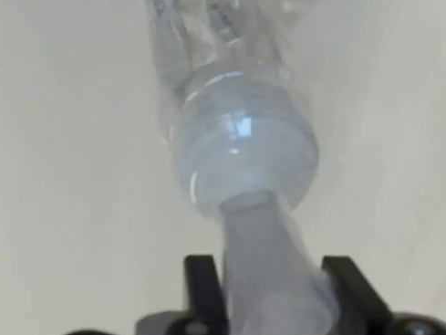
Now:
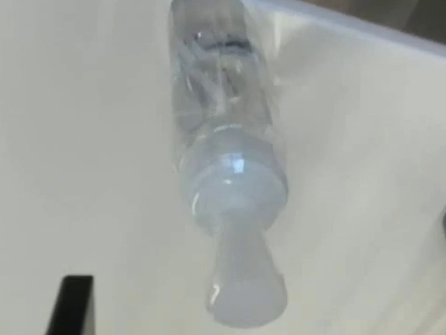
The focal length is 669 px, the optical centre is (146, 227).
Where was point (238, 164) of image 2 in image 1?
[243, 126]
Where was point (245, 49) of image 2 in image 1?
out of view
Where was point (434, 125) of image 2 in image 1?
out of view
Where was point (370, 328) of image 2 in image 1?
out of view
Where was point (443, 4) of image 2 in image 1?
out of view
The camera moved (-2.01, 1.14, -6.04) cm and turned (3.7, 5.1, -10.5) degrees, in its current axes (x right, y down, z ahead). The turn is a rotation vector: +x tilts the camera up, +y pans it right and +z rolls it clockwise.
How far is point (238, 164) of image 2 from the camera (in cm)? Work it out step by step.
In image 1: (243, 126)
Lens distortion: small
Without the rotation = (243, 126) rotated by (-3.7, -5.1, 10.5) degrees = (195, 184)
Parallax in x = 195 - 238 = -43 px
Pixels from centre = 195 - 146 = 49 px
Depth = (focal length * move right - pixels from centre * move ahead) / parallax = (669 * (-2.01) - 49 * (-6.04)) / (-43) = (-1344.69 - (-295.96)) / (-43) = -1048.73 / (-43) = 24.4 cm
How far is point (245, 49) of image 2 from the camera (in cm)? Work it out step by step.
In image 1: out of view, so can't triangulate
Estimated depth ~ 29.6 cm
